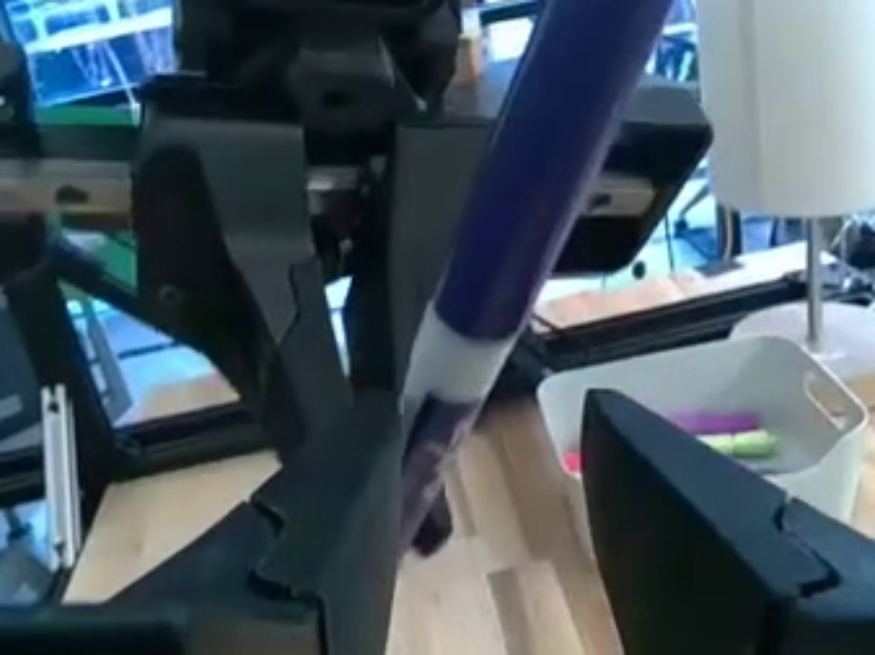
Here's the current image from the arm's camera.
Question: vertical distance from gripper axis to the purple marker located at (586,58) (end-effector frame)? A rough figure will do.
Answer: up: 5 centimeters

Question: Need depth of the purple marker located at (586,58) from the camera. A rough figure will do.
Answer: about 8 centimeters

